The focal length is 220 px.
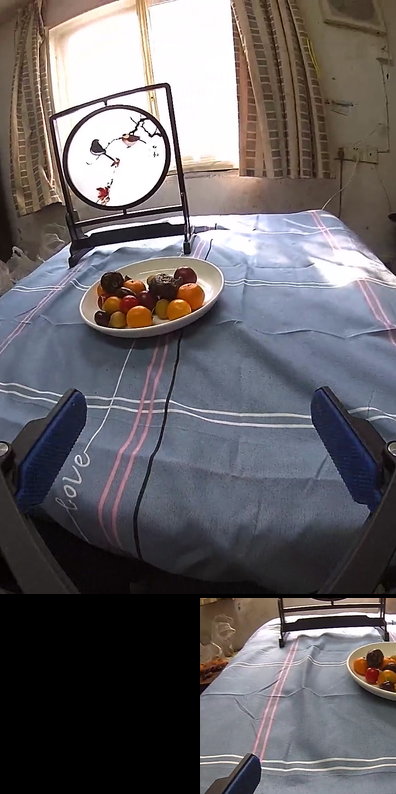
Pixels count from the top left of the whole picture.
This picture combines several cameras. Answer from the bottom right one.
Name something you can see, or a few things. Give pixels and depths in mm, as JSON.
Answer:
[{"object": "counter", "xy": [315, 718], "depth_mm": 369}]

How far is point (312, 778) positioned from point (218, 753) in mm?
157

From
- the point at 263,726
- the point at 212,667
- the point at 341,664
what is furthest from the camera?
the point at 212,667

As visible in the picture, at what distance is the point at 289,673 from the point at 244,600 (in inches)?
44.68

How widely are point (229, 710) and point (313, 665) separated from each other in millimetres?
232

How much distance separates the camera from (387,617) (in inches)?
32.44

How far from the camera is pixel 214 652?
129.9 centimetres

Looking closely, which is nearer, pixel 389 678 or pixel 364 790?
pixel 364 790

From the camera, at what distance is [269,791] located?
10.05 inches

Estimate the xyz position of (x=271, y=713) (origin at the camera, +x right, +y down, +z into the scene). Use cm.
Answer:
(-5.0, 3.2, 39.9)

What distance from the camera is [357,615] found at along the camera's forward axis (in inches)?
26.98

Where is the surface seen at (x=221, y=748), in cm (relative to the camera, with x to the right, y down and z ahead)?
(-12.8, 8.4, 33.3)

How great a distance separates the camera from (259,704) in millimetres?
428

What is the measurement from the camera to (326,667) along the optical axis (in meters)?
0.527

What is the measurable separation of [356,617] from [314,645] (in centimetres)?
20.4

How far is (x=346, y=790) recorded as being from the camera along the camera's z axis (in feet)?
0.793

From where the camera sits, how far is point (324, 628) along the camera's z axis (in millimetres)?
713

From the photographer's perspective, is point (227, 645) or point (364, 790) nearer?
point (364, 790)
